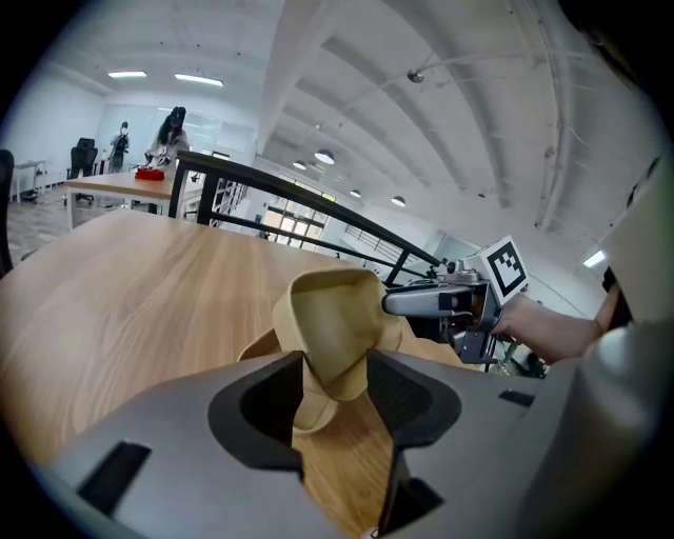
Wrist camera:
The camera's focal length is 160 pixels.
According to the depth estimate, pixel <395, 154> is 423cm from the camera.
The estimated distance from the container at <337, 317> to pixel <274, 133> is 750cm.
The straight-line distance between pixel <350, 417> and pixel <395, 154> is 595cm.
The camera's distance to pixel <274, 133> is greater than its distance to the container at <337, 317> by 460cm.
